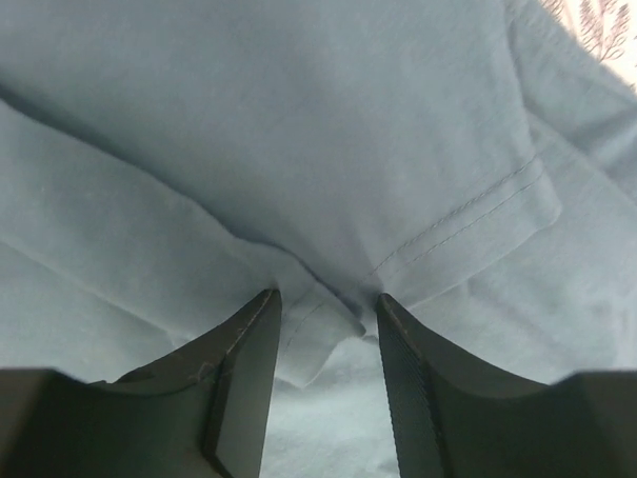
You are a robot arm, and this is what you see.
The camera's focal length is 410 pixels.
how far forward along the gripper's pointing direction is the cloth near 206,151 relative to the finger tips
2.0 centimeters
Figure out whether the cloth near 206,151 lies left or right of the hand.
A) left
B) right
A
